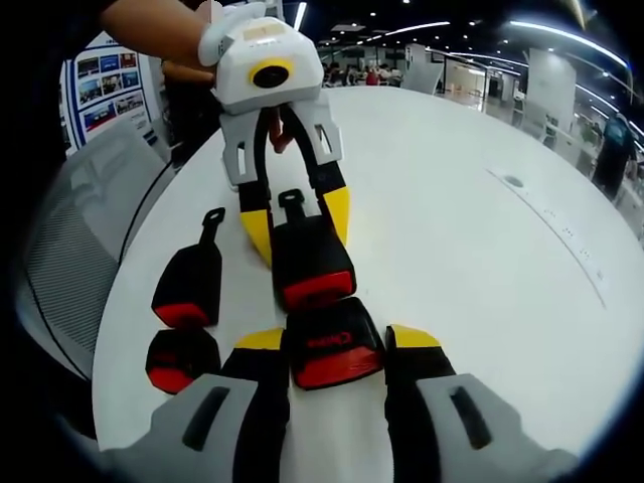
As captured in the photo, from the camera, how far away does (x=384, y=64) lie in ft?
14.170

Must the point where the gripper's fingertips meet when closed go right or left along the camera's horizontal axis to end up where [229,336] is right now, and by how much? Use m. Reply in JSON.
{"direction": "left", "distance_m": 0.075}

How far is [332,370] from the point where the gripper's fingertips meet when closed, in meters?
0.035

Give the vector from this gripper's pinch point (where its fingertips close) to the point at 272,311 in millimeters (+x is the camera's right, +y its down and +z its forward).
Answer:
(-45, -8, 18)

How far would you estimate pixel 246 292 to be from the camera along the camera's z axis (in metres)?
0.156

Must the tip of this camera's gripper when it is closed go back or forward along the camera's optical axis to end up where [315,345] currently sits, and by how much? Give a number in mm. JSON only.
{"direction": "back", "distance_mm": 26}

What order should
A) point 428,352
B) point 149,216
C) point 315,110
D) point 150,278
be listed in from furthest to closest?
point 149,216 → point 150,278 → point 315,110 → point 428,352

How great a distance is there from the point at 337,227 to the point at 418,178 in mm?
154

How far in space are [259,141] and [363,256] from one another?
12.9 cm

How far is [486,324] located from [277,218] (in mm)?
214

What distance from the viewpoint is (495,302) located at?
0.399 feet

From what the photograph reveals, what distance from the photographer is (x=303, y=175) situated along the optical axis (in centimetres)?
28.2

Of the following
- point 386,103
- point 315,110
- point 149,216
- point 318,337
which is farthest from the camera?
point 386,103

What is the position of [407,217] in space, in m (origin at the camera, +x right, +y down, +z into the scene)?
(0.077, -0.019, 0.200)

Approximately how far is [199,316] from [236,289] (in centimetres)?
4.2

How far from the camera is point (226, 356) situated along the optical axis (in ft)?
0.387

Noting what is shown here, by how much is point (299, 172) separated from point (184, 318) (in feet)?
0.774

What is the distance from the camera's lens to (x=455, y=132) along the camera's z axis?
0.411m

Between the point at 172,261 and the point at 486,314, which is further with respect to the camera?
the point at 172,261

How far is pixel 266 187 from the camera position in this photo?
0.160 metres

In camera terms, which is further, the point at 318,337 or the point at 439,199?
the point at 439,199

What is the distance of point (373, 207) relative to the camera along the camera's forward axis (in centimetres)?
21.6

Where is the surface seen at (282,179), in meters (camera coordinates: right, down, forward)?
(-0.064, -0.079, 0.281)

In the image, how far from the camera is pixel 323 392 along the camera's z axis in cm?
10.0

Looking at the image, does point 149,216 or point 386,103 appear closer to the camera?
point 149,216

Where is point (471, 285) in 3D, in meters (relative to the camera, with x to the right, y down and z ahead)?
(0.112, 0.038, 0.137)

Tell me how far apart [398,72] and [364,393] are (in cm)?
589.7
